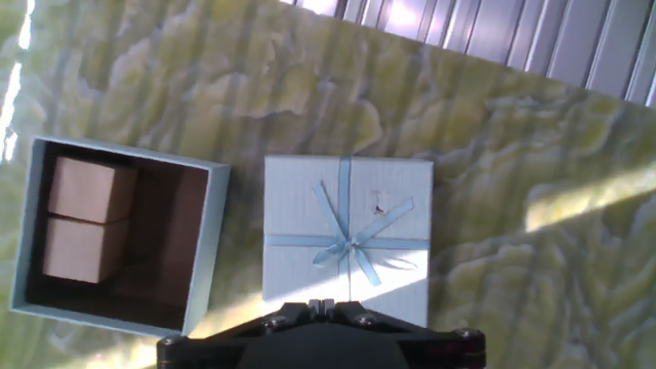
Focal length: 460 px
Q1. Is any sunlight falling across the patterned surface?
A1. Yes, a bright band of light crosses the surface.

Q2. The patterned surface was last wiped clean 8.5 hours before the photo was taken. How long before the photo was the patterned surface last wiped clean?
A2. 8.5 hours

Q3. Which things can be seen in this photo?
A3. There is an open box, two light brown blocks, a pale lid with a blue ribbon, a ridged metallic-looking strip and part of a black gripper.

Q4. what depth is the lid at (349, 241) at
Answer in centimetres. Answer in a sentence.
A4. The camera is 39.1 centimetres from the lid at (349, 241).

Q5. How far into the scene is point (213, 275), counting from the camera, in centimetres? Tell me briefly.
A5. Around 43.0 centimetres.

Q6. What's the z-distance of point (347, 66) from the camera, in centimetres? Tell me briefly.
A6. 41.4 centimetres, roughly.

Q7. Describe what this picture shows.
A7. Seen from above, an open box holding two light brown blocks sits beside a pale square lid with a blue ribbon bow, on a yellowish patterned surface with a dark gripper at the bottom edge.

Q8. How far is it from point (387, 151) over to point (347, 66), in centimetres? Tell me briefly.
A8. 8.4 centimetres or so.

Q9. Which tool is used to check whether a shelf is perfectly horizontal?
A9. A spirit level

